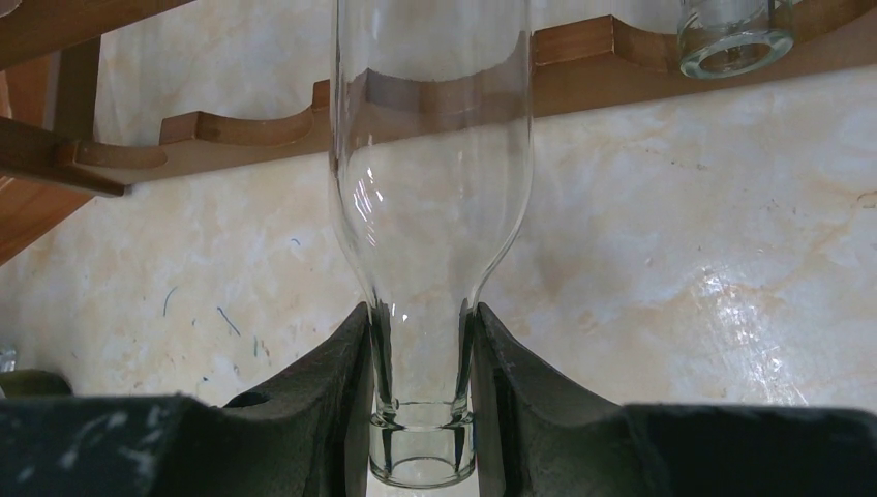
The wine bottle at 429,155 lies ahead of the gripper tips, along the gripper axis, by 1.9 cm.
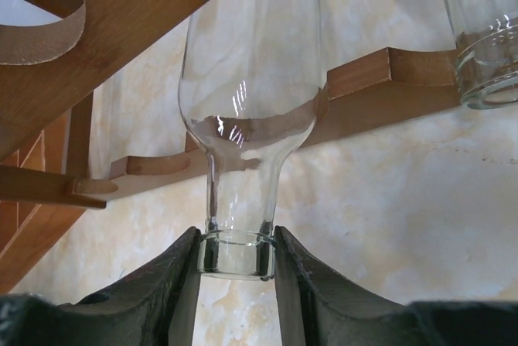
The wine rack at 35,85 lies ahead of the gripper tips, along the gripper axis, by 2.4 cm.
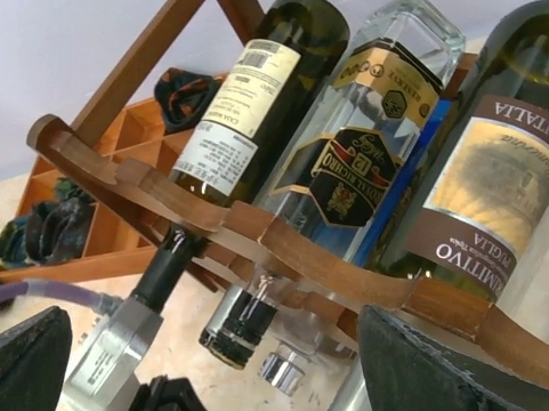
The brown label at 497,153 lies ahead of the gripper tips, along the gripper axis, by 12.4 cm.
